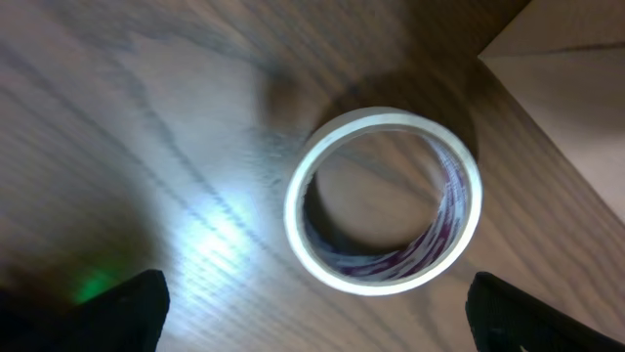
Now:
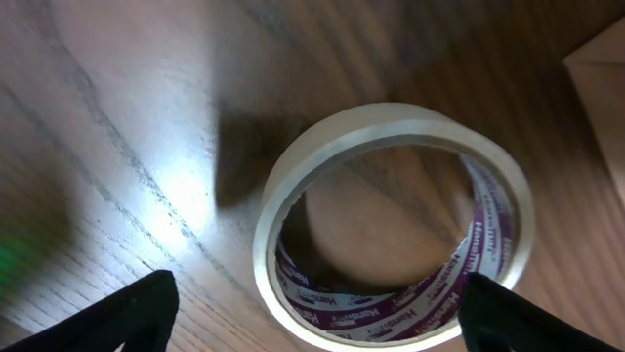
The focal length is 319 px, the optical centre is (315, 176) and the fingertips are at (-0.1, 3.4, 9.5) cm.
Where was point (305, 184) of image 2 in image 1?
[311, 168]
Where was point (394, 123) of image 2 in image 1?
[361, 119]
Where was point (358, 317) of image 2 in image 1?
[374, 268]
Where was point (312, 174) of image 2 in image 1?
[315, 161]
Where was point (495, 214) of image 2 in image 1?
[454, 172]
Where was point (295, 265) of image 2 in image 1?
[321, 237]
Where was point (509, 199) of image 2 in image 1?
[455, 158]
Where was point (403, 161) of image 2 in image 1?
[381, 146]
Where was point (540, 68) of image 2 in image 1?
[463, 65]
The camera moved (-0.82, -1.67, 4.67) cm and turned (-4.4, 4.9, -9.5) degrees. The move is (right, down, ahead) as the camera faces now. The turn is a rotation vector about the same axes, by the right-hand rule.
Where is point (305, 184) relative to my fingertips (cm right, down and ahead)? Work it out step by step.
Same point in image 1: (311, 168)
Lens distortion: small
With the camera's turn undone = (311, 168) rotated by (4.4, -4.9, 9.5) degrees = (287, 141)
Shift in y = 141 - 184 = -43 px
Pixels from centre = 141 - 176 = -35 px
Depth = (focal length * move down - pixels from centre * move ahead) / shift = (319 * (-1.67) - (-35) * 4.67) / (-43) = (-532.73 - (-163.45)) / (-43) = -369.28 / (-43) = 8.6 cm
Right of the camera = (x - centre x) * depth / focal length = (305 - 315) * 8.6 / 319 = -0.3 cm
Down from the camera = (y - centre y) * depth / focal length = (184 - 176) * 8.6 / 319 = 0.2 cm
From the fingertips = (right, down, depth) - fingertips = (-0.3, 0.2, 8.6) - (-0.1, 3.4, 9.5) = (-0.2, -3.2, -0.9) cm
Is that point where the fingertips would close? no
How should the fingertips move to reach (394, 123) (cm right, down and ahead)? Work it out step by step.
Same point in image 1: (361, 119)
Lens distortion: small
With the camera's turn undone = (361, 119) rotated by (4.4, -4.9, 9.5) degrees = (345, 100)
Shift in x = 345 - 394 = -49 px
Pixels from centre = 345 - 315 = 30 px
Depth = (focal length * move right - pixels from centre * move ahead) / shift = (319 * (-0.82) - 30 * 4.67) / (-49) = (-261.58 - 140.1) / (-49) = -401.68 / (-49) = 8.2 cm
Right of the camera = (x - centre x) * depth / focal length = (394 - 315) * 8.2 / 319 = 2.0 cm
Down from the camera = (y - centre y) * depth / focal length = (123 - 176) * 8.2 / 319 = -1.4 cm
From the fingertips = (right, down, depth) - fingertips = (2.0, -1.4, 8.2) - (-0.1, 3.4, 9.5) = (2.1, -4.8, -1.3) cm
Is that point where the fingertips would close? no
